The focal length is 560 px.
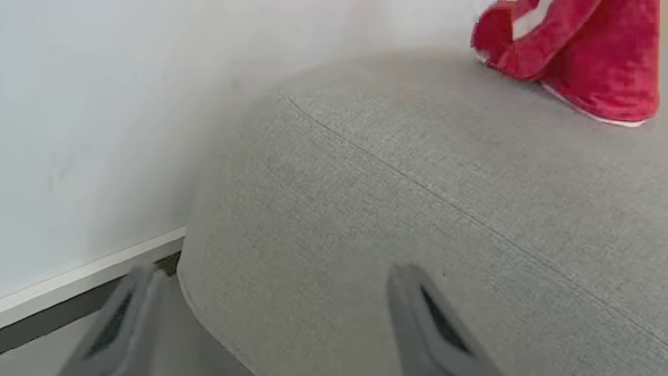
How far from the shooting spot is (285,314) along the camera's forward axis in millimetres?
430

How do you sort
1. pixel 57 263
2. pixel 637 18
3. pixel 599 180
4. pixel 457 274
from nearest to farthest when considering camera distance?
1. pixel 457 274
2. pixel 599 180
3. pixel 637 18
4. pixel 57 263

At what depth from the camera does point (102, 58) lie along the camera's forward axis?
444mm

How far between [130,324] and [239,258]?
0.368 meters

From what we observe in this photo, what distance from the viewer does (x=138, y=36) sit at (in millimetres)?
465

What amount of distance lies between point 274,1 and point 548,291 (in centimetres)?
39.7

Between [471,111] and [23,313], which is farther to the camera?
[23,313]

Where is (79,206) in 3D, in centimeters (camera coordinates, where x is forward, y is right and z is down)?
(50.5, -24.2, 1.7)

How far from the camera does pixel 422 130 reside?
0.416 metres

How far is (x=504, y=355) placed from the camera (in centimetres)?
34.2

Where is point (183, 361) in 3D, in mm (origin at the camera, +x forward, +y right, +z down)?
(583, -164, 192)

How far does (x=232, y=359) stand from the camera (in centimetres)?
49.2

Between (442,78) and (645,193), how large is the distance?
0.579ft

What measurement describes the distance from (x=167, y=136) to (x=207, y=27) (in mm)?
115

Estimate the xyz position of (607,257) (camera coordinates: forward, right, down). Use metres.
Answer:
(0.353, 0.164, 0.043)

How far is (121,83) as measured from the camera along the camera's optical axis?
1.551 feet

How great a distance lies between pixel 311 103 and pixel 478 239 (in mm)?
163

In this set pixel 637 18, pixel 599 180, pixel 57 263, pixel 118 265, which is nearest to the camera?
pixel 599 180

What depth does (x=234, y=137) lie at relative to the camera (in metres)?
0.454

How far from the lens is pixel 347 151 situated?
1.332ft

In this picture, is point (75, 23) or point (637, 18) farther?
point (637, 18)

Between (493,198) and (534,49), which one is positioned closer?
(493,198)

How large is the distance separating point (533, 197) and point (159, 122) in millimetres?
346
